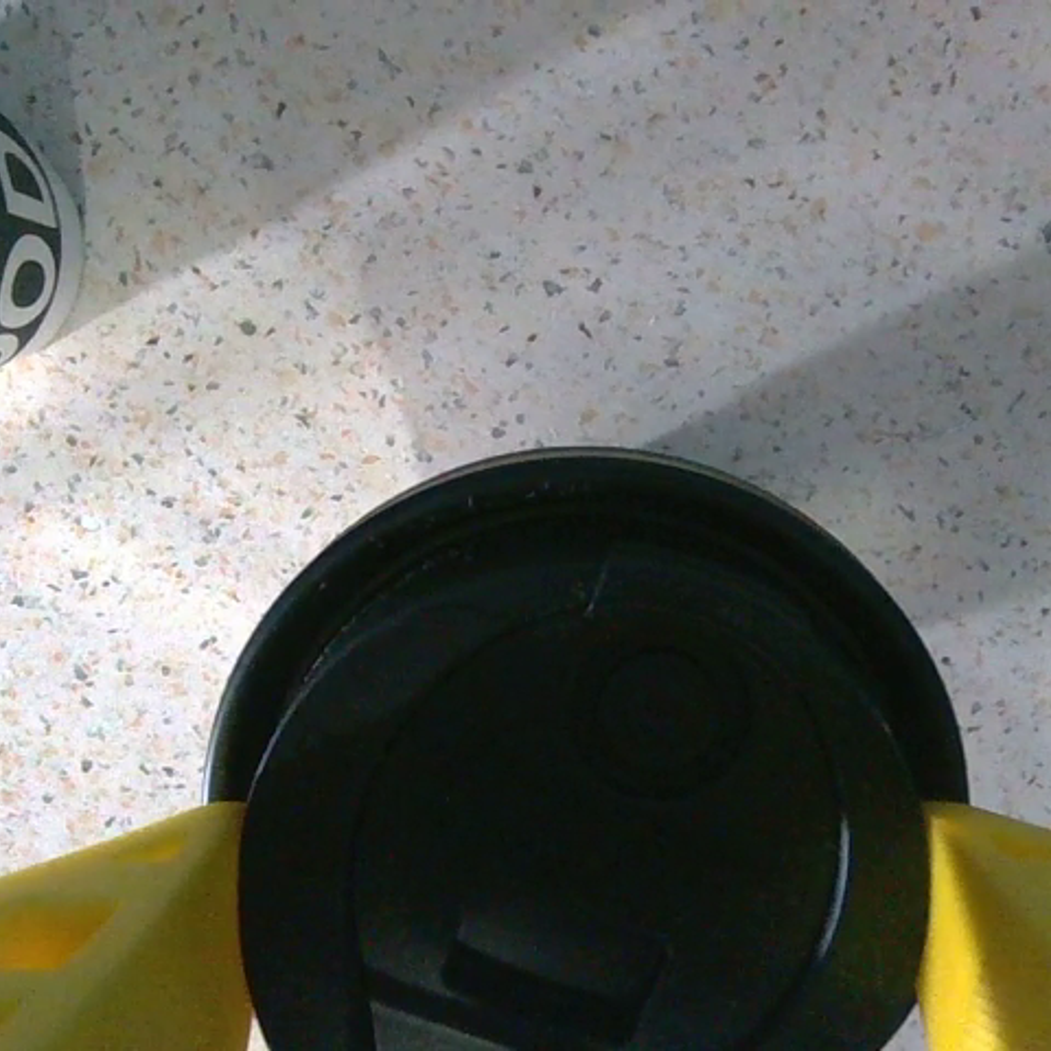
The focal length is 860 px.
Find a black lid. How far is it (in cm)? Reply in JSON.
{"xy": [585, 798], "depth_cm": 8.9}
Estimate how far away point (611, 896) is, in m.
0.091
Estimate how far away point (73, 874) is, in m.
0.075
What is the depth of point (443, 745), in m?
0.088
